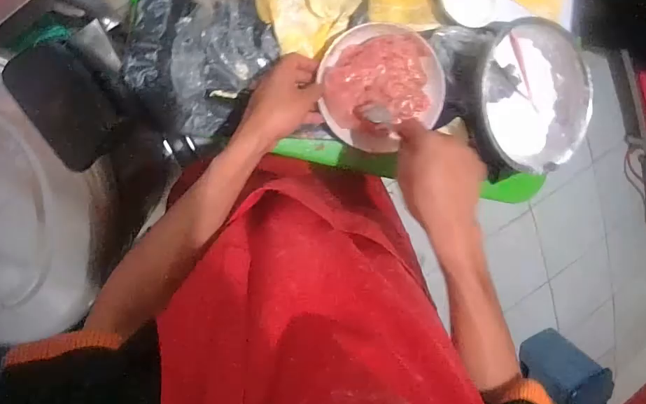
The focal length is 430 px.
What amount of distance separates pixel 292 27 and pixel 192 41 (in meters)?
0.134

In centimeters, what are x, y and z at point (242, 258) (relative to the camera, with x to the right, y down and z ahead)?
(-7.1, 5.0, 37.3)

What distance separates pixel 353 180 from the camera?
0.717m

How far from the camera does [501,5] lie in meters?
0.562

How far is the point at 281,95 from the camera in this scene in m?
0.461

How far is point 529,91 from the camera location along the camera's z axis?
1.955ft

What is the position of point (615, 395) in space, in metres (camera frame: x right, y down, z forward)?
(2.044, 1.340, 2.240)

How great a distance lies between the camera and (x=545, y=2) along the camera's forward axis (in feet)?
1.930

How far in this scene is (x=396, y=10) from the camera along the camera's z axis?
0.563 m

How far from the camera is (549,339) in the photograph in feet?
6.044

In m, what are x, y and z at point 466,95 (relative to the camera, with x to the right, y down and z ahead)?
(0.216, -0.157, 0.604)

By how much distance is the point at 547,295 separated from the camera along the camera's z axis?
1.871 metres

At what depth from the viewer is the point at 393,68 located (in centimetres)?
52.3
